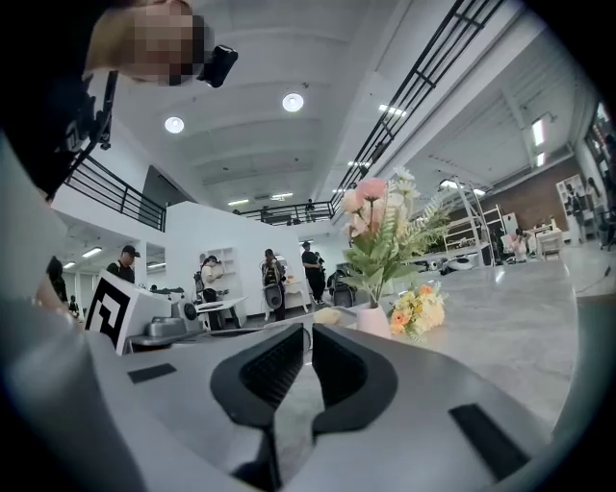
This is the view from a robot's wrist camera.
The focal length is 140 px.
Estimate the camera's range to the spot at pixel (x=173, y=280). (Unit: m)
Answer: I'd say 3.020 m.
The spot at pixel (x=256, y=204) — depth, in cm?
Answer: The spot at pixel (x=256, y=204) sits about 801.7 cm away.
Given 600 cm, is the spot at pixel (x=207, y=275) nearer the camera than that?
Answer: yes
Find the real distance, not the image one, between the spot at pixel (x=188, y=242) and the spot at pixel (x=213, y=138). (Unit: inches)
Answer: Approximately 148.9 in.
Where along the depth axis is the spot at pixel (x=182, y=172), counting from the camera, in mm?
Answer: Roughly 4237 mm from the viewpoint.
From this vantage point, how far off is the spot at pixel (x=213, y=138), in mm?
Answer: 3824 mm or so.
